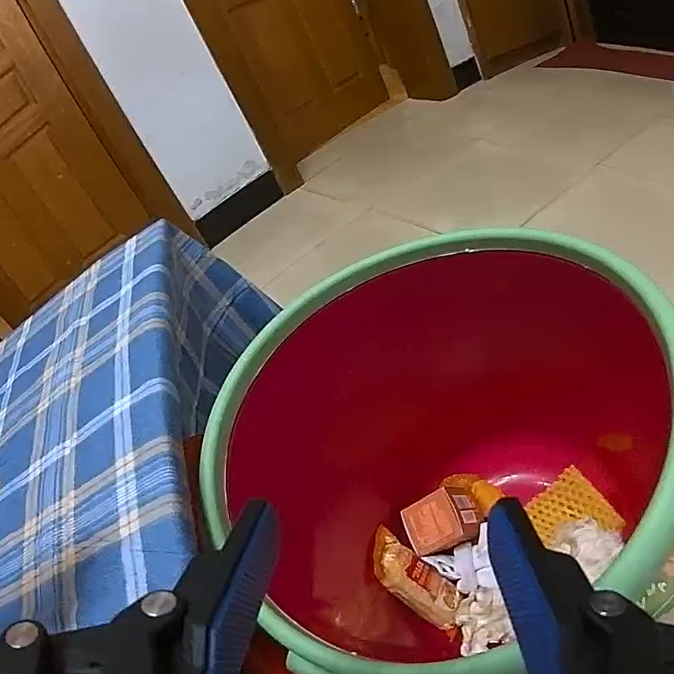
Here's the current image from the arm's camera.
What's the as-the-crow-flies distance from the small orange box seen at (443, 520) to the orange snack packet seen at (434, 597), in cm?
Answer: Around 6.3 cm.
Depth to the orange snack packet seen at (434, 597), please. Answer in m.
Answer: Around 0.362 m.
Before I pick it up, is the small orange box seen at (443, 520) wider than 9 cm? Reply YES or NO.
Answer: NO.
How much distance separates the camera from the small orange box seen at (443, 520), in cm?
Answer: Around 38.9 cm.
